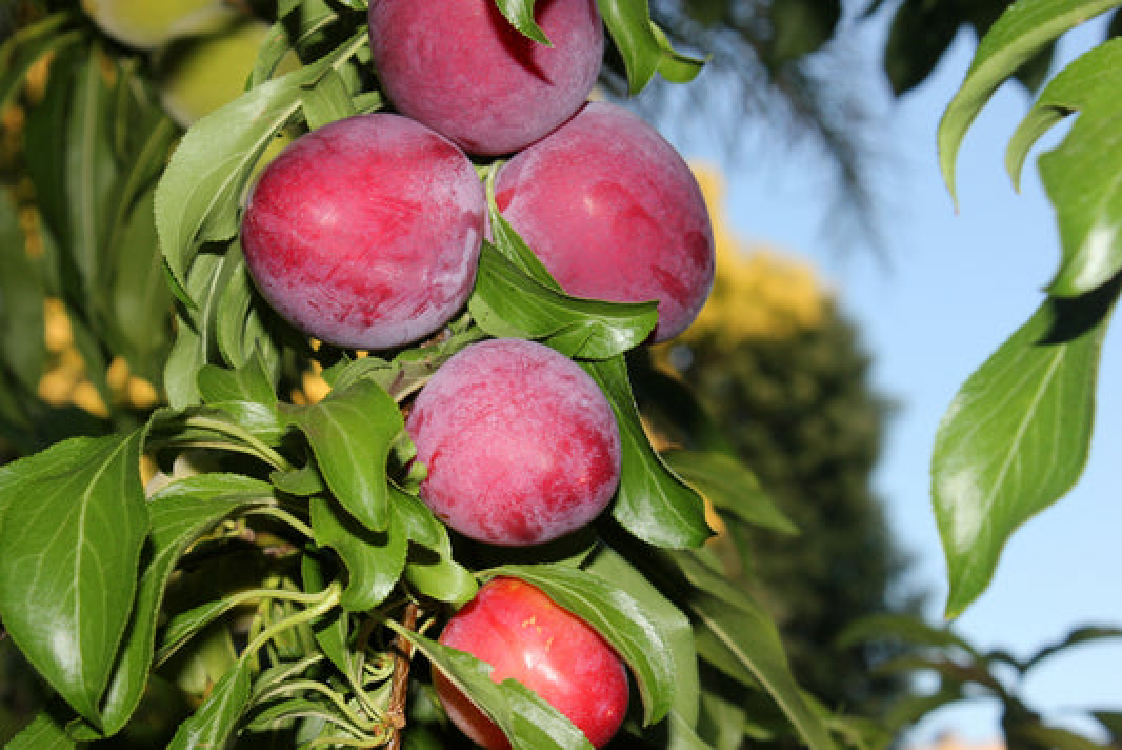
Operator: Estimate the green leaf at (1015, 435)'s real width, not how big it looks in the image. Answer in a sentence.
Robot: For the green leaf at (1015, 435), the width is 31 mm.
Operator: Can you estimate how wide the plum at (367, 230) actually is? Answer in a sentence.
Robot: To grasp the plum at (367, 230), the gripper must open about 53 mm.
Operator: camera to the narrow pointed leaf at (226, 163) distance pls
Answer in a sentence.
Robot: In this image, the depth of the narrow pointed leaf at (226, 163) is roughly 359 mm.
